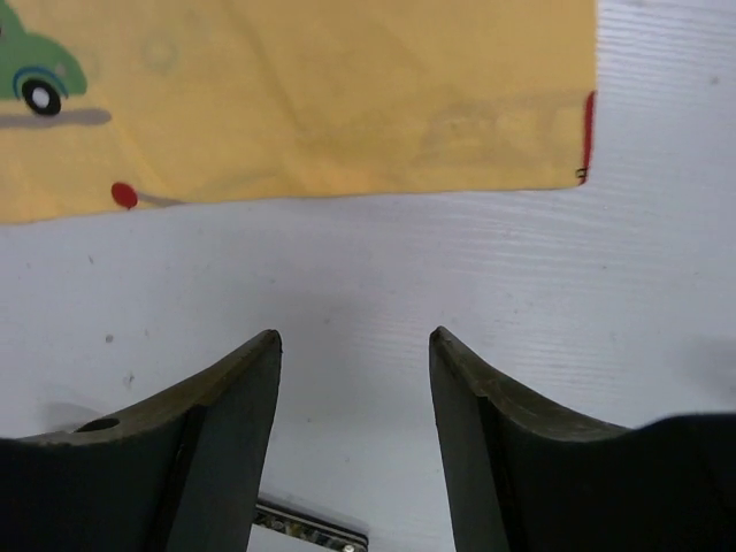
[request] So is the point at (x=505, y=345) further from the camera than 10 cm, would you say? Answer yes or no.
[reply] Yes
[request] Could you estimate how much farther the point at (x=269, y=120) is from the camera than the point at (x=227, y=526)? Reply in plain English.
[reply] The depth of the point at (x=269, y=120) minus the depth of the point at (x=227, y=526) comes out to 11.5 cm.
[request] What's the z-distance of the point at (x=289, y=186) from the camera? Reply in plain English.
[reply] The z-distance from the camera to the point at (x=289, y=186) is 21.8 cm.
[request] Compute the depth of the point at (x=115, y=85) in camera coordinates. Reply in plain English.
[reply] From the viewpoint of this photo, the point at (x=115, y=85) is 21.2 cm away.
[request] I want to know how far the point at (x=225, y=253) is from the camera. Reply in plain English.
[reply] The point at (x=225, y=253) appears at a camera distance of 23.2 cm.
